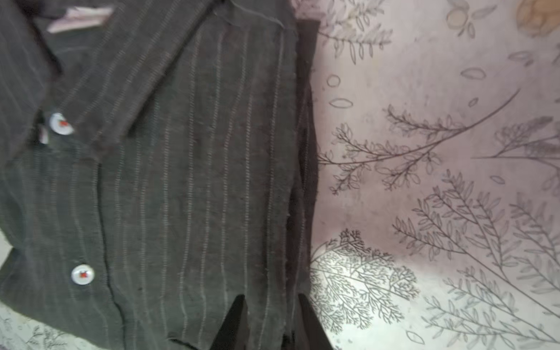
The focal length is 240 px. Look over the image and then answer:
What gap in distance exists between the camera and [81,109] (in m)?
0.117

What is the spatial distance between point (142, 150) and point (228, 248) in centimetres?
6.5

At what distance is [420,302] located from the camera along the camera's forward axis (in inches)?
5.04

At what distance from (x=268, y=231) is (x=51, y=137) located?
12.9 cm

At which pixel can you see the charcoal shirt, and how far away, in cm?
(153, 185), 11.9 cm

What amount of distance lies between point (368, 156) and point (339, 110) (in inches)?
1.04

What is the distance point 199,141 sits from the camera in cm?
11.2

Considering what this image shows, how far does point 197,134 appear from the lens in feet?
0.367

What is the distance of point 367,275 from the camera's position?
13.4 cm

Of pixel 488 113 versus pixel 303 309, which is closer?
pixel 303 309

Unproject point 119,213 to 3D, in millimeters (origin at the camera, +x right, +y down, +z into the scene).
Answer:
(-88, 19, 128)

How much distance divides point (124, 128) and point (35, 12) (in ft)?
0.348

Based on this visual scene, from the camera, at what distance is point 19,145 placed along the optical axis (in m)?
0.128

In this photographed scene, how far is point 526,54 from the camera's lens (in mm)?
103

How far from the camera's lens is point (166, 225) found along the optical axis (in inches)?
4.74

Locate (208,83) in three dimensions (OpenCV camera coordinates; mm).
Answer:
(-33, -39, 108)

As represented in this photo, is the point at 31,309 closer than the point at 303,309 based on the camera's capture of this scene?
No

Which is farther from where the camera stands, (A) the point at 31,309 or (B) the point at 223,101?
(A) the point at 31,309
